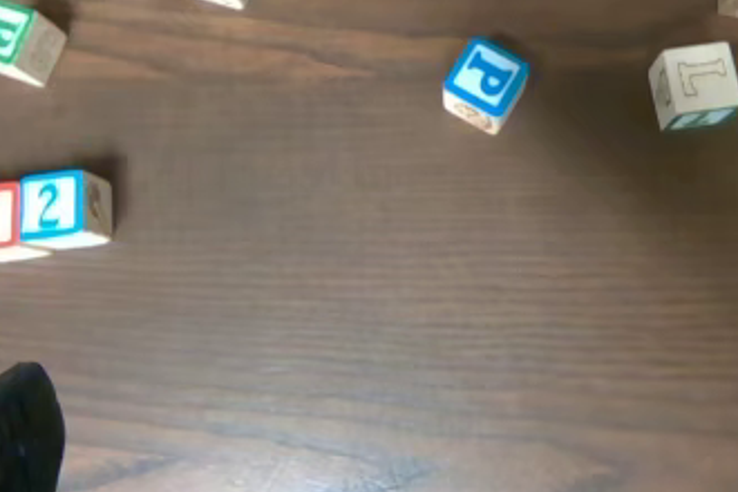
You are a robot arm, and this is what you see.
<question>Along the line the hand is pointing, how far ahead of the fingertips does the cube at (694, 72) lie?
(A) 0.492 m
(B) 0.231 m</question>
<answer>B</answer>
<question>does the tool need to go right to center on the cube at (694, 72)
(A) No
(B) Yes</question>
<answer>B</answer>
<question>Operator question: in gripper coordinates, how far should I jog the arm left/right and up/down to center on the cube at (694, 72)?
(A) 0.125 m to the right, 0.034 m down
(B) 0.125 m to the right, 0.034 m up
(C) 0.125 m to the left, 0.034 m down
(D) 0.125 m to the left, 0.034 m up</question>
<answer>A</answer>
